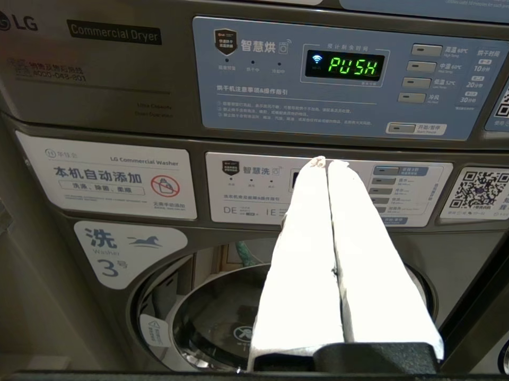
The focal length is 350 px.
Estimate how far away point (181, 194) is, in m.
0.41
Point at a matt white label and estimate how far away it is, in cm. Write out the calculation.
Location: (116, 179)
Endpoints: (33, 169), (192, 186)
Size in pixels = √((192 - 33)² + (186 - 169)²) = 160 px
Real size ≈ 18.7 cm
Distance from the camera = focal length · real size / size in pixels = 350 · 18.7 / 160 = 40.9 cm
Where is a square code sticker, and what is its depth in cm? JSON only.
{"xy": [491, 188], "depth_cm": 44.1}
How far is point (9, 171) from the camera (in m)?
0.43
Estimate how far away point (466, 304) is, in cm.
72.7
